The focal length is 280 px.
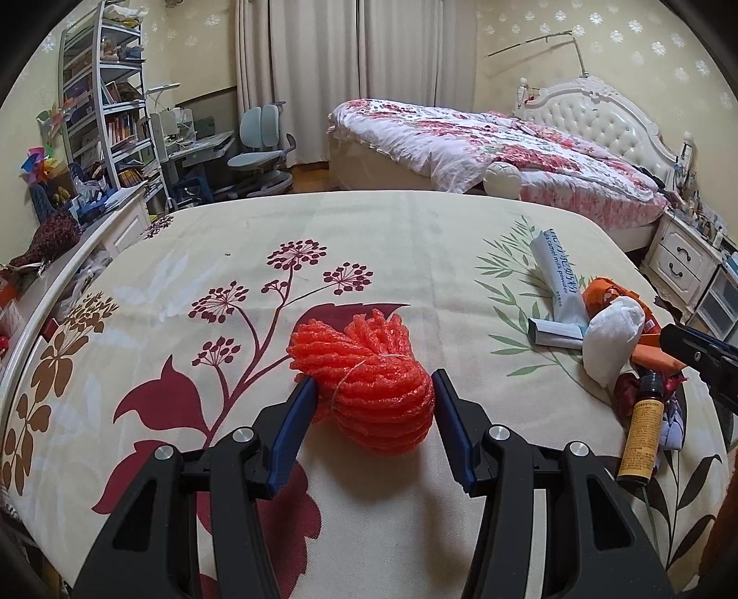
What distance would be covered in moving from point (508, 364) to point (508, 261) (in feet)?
0.417

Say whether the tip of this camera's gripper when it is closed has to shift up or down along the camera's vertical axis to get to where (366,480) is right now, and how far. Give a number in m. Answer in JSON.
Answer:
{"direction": "down", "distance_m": 0.047}

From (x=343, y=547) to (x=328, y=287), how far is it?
0.590 feet

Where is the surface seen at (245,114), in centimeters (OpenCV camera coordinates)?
(-106.4, -165.5, 179.6)

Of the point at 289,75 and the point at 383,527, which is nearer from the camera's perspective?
the point at 383,527

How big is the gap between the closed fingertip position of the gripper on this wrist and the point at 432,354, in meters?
0.058

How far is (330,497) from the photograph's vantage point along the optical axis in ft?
0.363

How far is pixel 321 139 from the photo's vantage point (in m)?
2.400

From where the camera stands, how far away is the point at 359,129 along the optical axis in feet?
3.796

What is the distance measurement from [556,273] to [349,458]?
0.202m

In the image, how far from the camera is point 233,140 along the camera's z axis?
6.367 ft

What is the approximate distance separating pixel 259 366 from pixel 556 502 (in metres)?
0.169

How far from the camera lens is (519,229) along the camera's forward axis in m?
0.301

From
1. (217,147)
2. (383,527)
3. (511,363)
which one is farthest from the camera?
(217,147)

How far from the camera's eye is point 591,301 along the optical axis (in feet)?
0.589

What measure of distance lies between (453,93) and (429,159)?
2.741 meters

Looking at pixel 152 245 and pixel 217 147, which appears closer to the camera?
pixel 152 245

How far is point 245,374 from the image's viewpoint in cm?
16.2

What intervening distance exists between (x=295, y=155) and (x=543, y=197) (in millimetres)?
2500

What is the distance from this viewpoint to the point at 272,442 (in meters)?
0.072

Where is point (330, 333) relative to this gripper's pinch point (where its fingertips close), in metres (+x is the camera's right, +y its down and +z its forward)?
(-0.018, -0.024, -0.005)

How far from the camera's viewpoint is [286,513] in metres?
0.103

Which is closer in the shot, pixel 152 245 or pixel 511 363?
pixel 511 363

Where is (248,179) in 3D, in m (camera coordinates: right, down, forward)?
(-1.102, -1.179, 2.182)

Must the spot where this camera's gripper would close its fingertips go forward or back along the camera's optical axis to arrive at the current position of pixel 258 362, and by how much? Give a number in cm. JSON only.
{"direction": "forward", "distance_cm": 3.8}

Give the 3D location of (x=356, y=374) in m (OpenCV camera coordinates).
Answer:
(-0.005, 0.024, 0.105)

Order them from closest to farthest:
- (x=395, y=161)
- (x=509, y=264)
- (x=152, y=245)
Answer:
(x=509, y=264) → (x=152, y=245) → (x=395, y=161)
